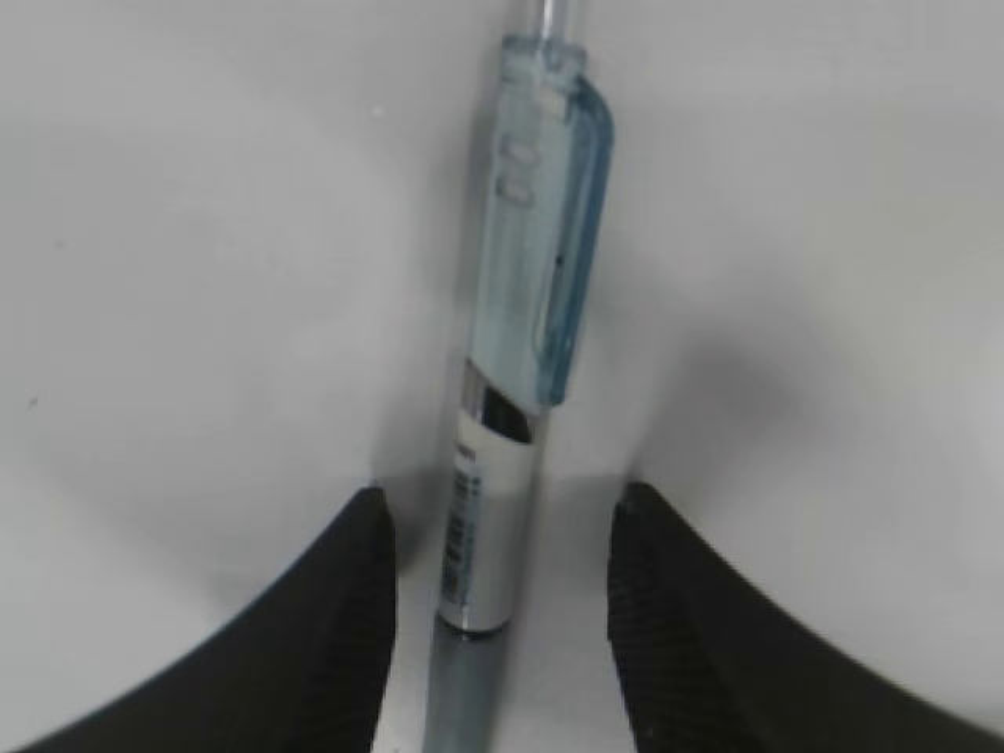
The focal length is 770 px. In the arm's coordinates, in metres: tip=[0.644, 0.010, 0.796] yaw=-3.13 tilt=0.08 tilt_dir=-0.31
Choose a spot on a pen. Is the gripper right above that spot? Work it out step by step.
Pen: at (518, 425)
Going straight down, the gripper lands at: (497, 508)
Gap right in the picture ≈ 0.003 m
Gap up in the picture ≈ 0.018 m
Picture right, in the arm's axes = (cos(yaw), sin(yaw)) = (cos(-3.13), sin(-3.13)) = (-1.000, -0.012)
Picture up, in the arm's axes = (-sin(yaw), cos(yaw)) = (0.012, -1.000)
Move = gap right × picture right + gap up × picture up = 0.003 × (-1.000, -0.012) + 0.018 × (0.012, -1.000) = (-0.003, -0.018) m
Goal = tip + move = (0.644, 0.010) + (-0.003, -0.018) = (0.641, -0.008) m
Length of the move = √((-0.003)² + (-0.018)²) = 0.018 m
Lined up (within 0.02 m)? 0.018 < 0.02, so yes
